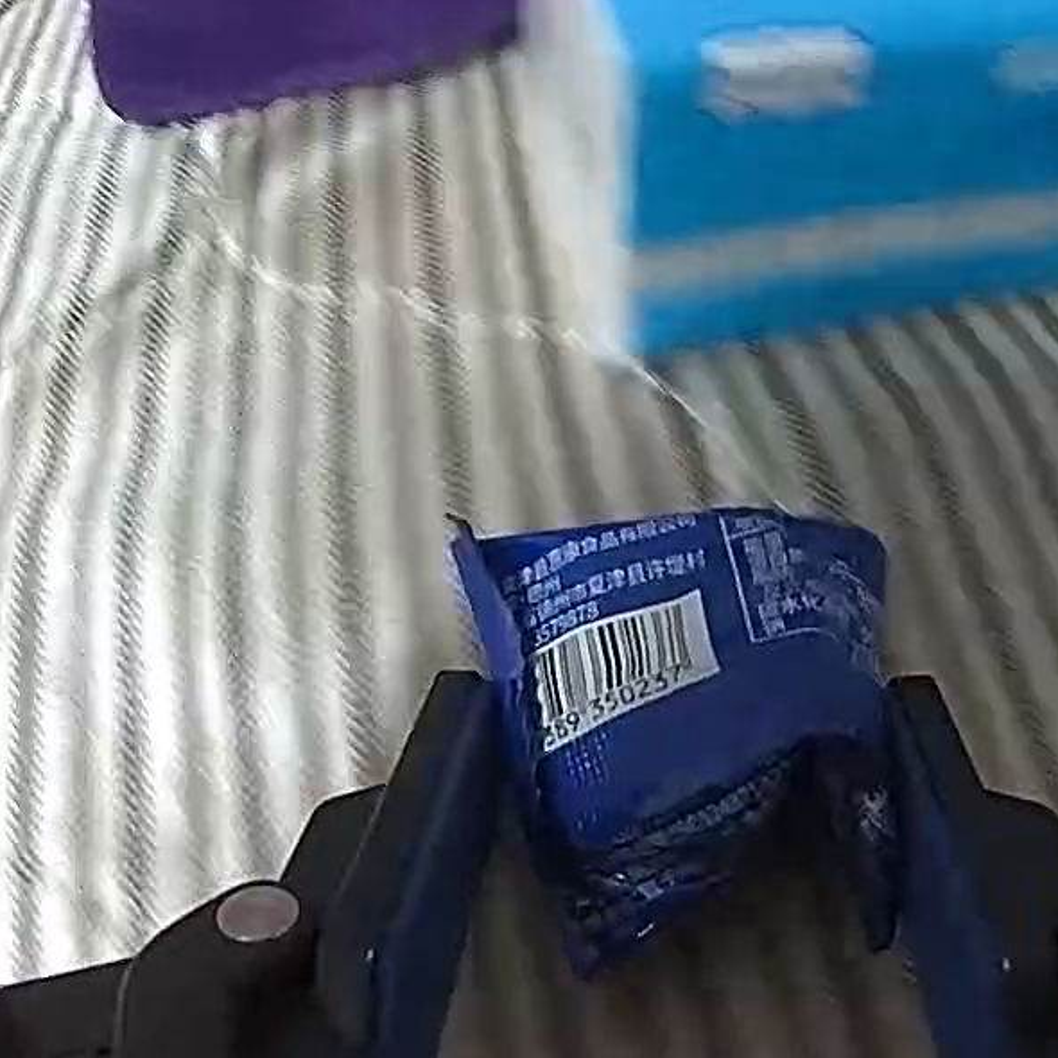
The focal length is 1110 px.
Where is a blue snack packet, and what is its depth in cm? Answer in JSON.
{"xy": [685, 671], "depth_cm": 10.2}
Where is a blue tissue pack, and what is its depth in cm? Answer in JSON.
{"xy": [845, 49], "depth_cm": 12.2}
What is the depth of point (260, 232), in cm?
17.7
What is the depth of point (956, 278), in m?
0.162
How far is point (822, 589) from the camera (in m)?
0.110
